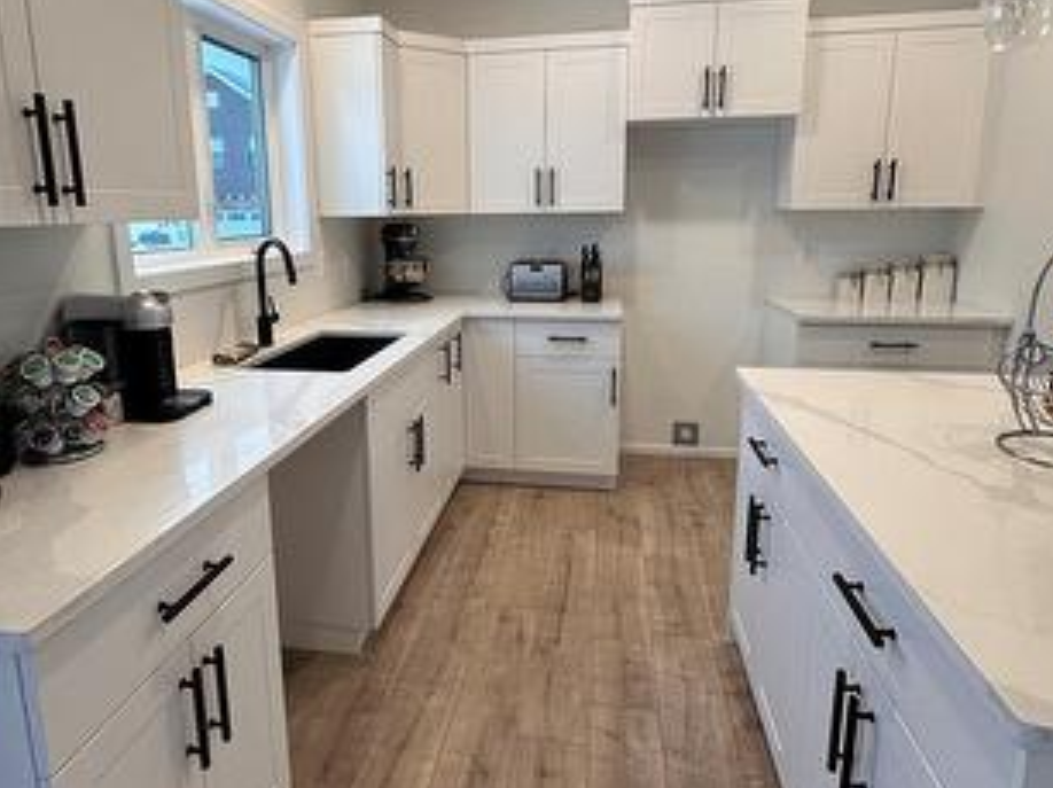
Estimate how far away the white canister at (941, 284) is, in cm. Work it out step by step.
Opposite edges: (939, 255), (938, 313)
Actual span ≈ 29.4 cm
Span in the image = √((939 - 938)² + (313 - 255)²) = 58 px
Focal length ≈ 680 px
Distance = focal length × actual span / span in the image = 680 × 29.4 / 58 = 344.7 cm
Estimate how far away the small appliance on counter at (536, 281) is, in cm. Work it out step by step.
Opposite edges: (504, 281), (569, 281)
Actual span ≈ 34.4 cm
Span in the image = 569 - 504 = 65 px
Distance = focal length × actual span / span in the image = 680 × 34.4 / 65 = 359.9 cm
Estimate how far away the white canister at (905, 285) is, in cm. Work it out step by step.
Opposite edges: (906, 263), (904, 314)
Actual span ≈ 25.7 cm
Span in the image = √((906 - 904)² + (314 - 263)²) = 51 px
Distance = focal length × actual span / span in the image = 680 × 25.7 / 51 = 342.7 cm
